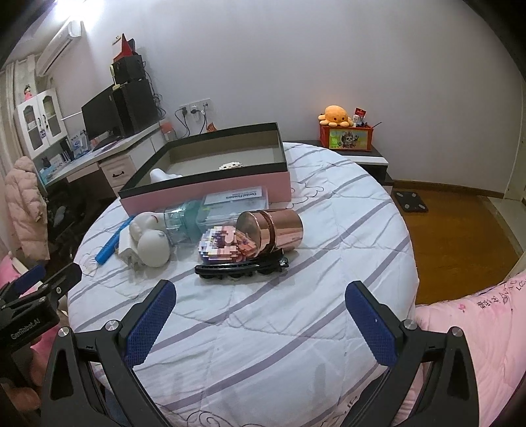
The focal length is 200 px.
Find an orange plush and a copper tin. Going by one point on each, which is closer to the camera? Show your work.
Orange plush: pixel (335, 116), depth ~ 100.0 cm
Copper tin: pixel (287, 226), depth ~ 19.2 cm
Depths: 19.2 < 100.0
Closer: copper tin
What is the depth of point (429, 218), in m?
1.122
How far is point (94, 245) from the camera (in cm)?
26.8
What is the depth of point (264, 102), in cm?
117.6
